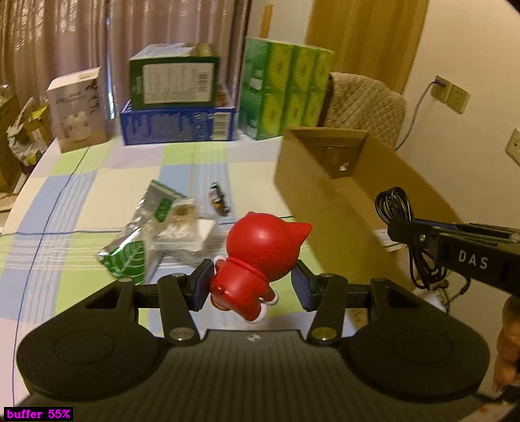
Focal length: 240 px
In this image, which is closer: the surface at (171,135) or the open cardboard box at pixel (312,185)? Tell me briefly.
The open cardboard box at pixel (312,185) is nearer the lens.
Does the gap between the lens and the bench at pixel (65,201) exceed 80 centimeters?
No
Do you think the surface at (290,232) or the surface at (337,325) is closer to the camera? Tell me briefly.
The nearer one is the surface at (337,325).
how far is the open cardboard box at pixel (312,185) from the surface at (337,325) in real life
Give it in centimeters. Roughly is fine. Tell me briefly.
About 31 centimeters, straight-line.
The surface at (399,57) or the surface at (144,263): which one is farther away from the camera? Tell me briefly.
The more distant is the surface at (399,57).
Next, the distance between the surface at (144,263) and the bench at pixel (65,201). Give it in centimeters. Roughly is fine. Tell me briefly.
25 centimeters
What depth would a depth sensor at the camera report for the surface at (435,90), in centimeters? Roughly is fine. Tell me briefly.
That's 65 centimeters.
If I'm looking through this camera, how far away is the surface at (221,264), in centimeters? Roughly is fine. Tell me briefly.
The surface at (221,264) sits about 14 centimeters away.
